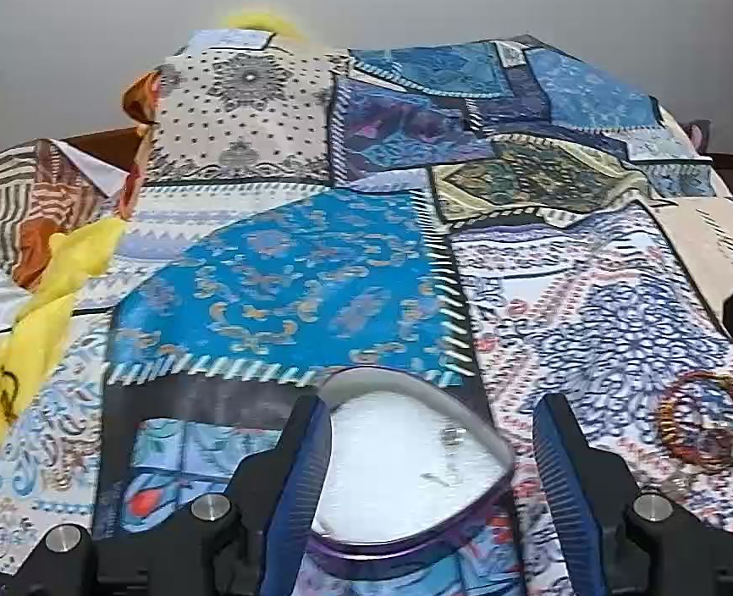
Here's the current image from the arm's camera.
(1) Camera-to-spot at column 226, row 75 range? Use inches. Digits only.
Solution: 23.1
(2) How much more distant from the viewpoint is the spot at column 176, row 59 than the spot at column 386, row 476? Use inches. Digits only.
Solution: 14.2
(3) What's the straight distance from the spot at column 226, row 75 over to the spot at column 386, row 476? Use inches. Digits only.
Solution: 21.1
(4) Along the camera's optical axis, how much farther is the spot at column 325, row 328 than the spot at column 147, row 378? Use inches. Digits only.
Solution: 1.9
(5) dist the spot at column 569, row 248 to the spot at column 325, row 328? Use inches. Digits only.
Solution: 7.4
